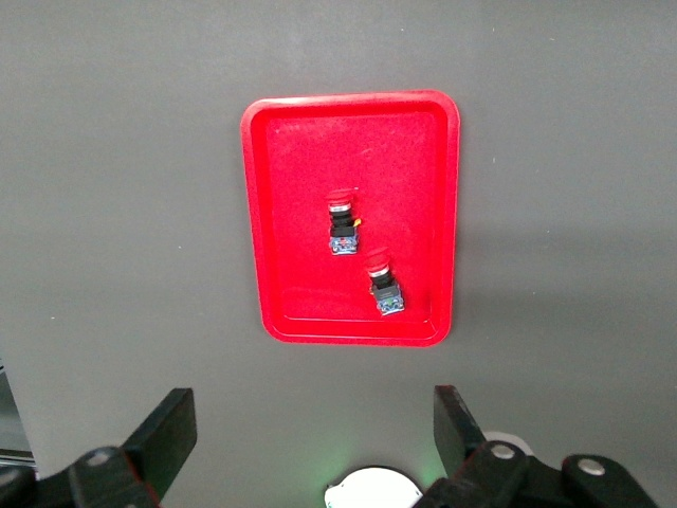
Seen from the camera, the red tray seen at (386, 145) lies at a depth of 51.8cm.
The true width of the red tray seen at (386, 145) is 26.5cm.
